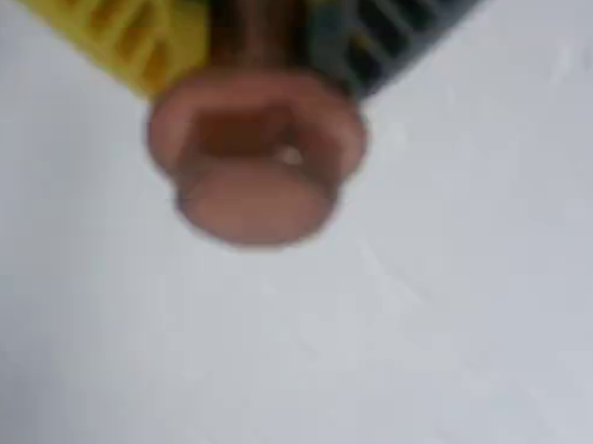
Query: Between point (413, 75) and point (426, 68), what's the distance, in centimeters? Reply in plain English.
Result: The distance is about 0.5 cm.
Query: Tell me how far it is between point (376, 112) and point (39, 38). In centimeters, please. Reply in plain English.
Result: Roughly 11.2 cm.
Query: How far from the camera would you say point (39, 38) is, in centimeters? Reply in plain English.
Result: Approximately 17.1 cm.
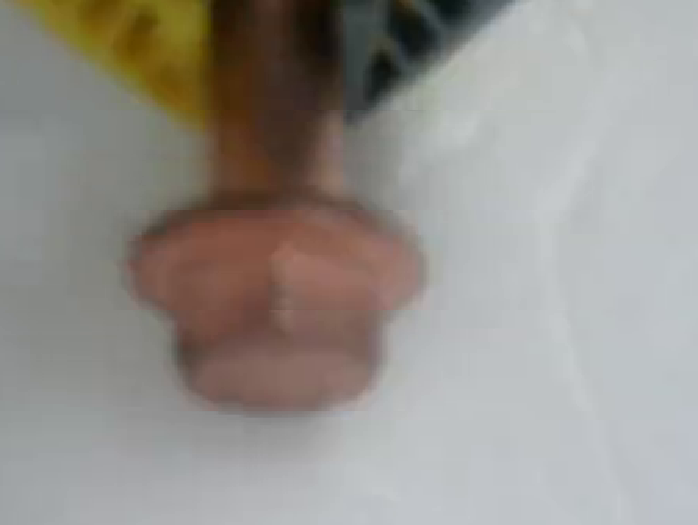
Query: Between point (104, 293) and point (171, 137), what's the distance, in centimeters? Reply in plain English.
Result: The distance is about 2.7 cm.
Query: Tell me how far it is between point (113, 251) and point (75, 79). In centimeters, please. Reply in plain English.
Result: Roughly 2.6 cm.
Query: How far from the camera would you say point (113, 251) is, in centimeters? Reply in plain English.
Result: Approximately 10.8 cm.
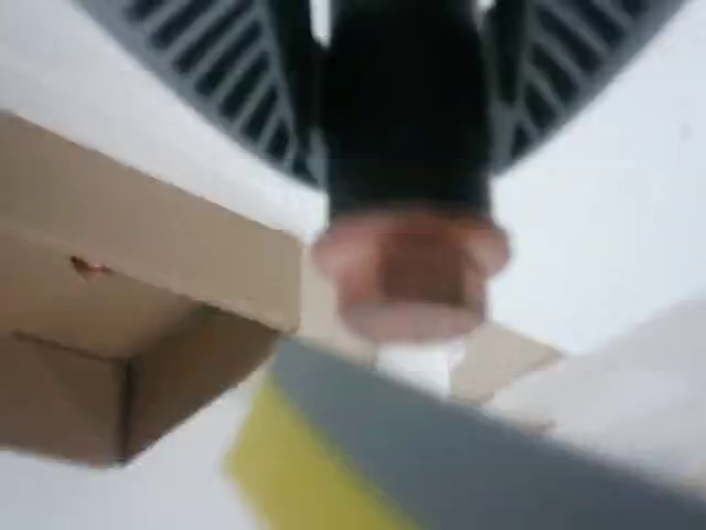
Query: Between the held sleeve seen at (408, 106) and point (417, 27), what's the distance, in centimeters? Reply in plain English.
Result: The distance is about 1.9 cm.
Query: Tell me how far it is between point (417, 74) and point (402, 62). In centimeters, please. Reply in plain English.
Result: Roughly 0.5 cm.
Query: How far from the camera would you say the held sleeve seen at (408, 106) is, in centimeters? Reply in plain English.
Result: Approximately 11.1 cm.
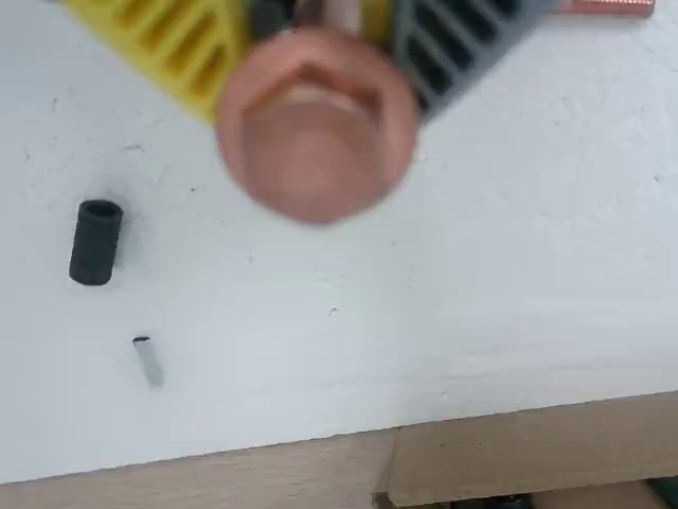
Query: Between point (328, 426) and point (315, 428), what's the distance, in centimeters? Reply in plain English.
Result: The distance is about 0.9 cm.
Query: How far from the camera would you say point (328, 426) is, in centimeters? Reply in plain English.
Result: Approximately 31.8 cm.
